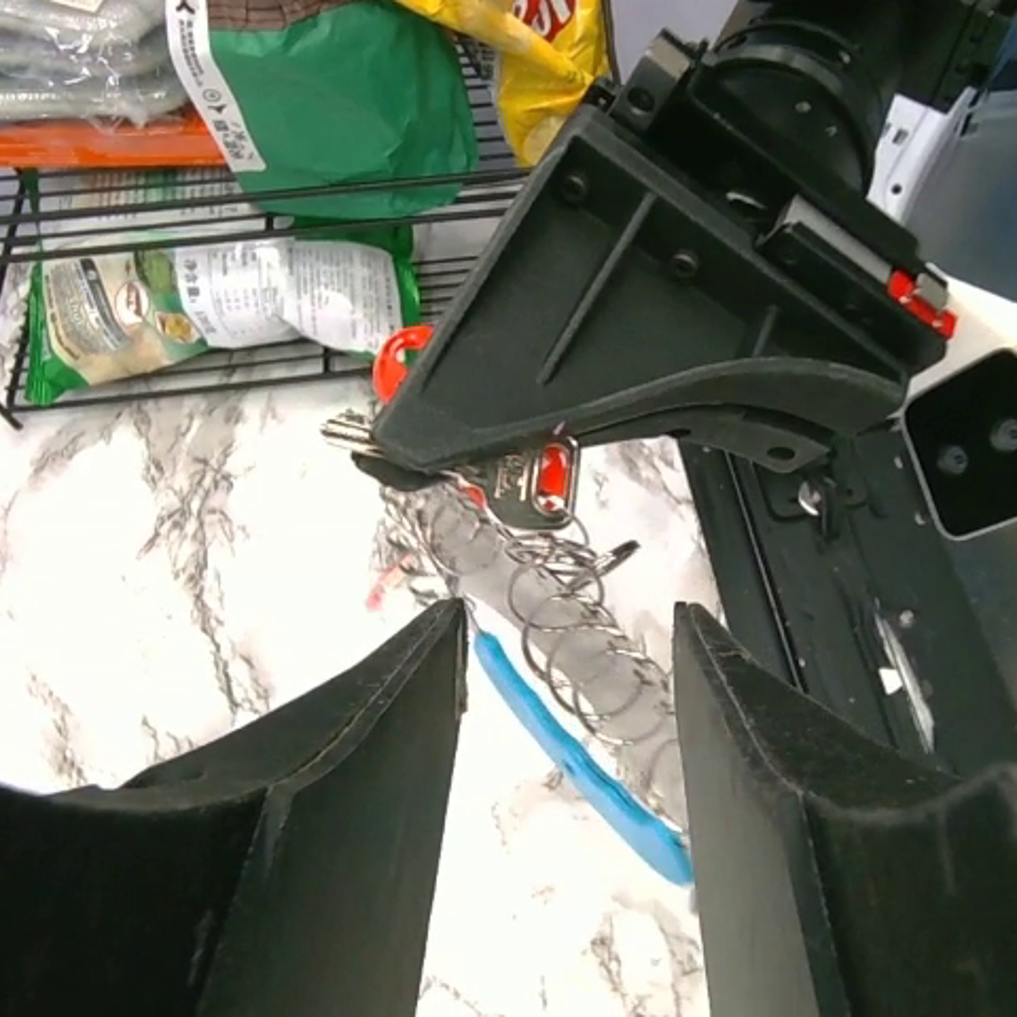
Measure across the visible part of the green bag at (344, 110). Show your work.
Physical size ≈ 14.0 cm
Opposite edges: (200, 110), (471, 110)
Apparent size = 471 − 200 = 271 px
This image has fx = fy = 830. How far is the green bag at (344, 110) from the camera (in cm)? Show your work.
Distance from the camera = focal length × physical size ÷ apparent size = 830 × 14.0 ÷ 271 = 42.9 cm
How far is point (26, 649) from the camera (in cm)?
49.9
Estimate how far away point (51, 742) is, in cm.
47.6
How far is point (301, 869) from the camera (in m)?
0.067
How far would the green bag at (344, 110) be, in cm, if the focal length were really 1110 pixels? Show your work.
Distance from the camera = focal length × physical size ÷ apparent size = 1110 × 14.0 ÷ 271 = 57.3 cm
